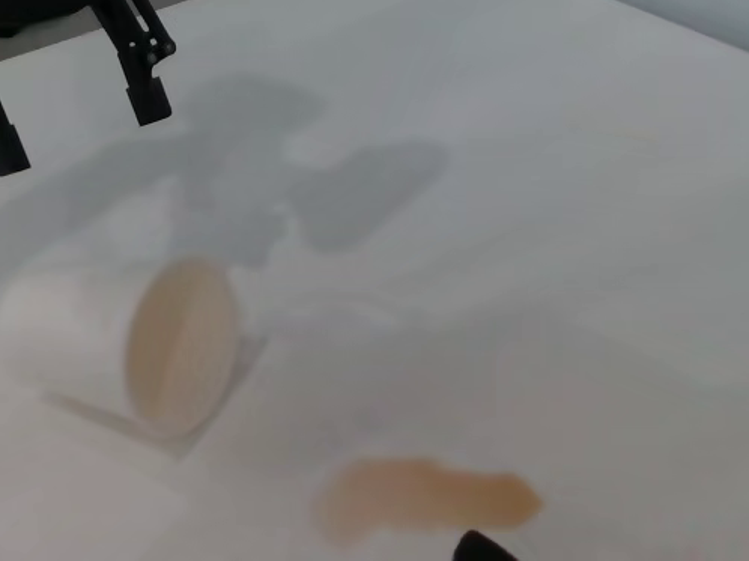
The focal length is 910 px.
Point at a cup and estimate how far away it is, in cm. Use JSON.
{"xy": [134, 343], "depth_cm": 33.6}
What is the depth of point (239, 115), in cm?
58.8
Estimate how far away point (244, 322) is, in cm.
42.3
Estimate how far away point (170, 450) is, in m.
0.37
